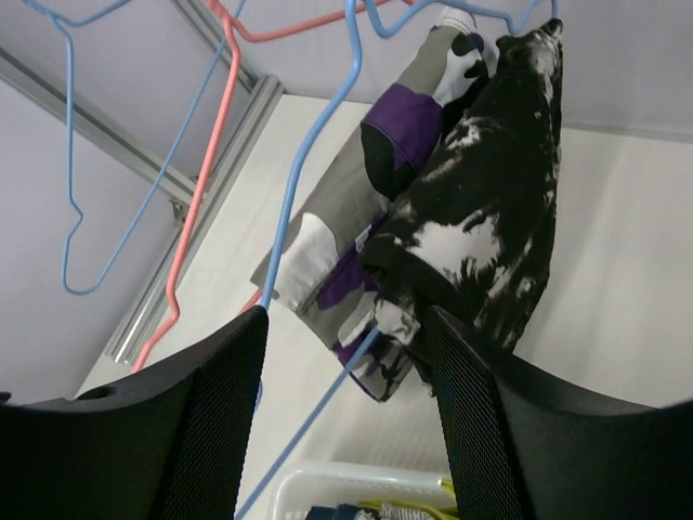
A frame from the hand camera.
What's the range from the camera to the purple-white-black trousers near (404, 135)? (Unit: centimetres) It's roughly 30.6 cm from the lens.
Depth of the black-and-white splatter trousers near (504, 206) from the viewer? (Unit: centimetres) I'd estimate 26.4 cm.
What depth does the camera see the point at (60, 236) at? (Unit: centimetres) 65.9 cm.
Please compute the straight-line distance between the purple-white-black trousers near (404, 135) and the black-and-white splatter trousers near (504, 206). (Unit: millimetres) Somewhere around 90 mm.
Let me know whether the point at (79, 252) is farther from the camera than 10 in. yes
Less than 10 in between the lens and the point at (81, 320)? no
